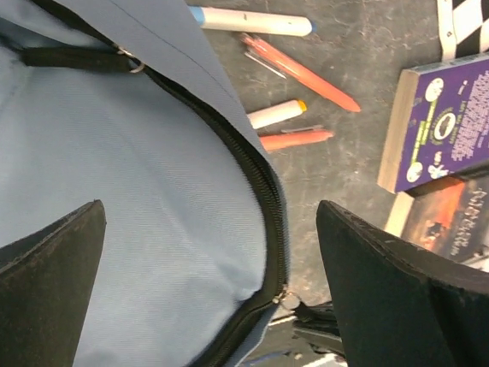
**Question:** Facing the lens head-on, would the purple book be off to your left or right?
[A] left [B] right
**Answer:** A

**Question:** Which of the gripper's sides, left or right, faces away from the purple book from the wrist camera's view?
[A] left [B] right
**Answer:** A

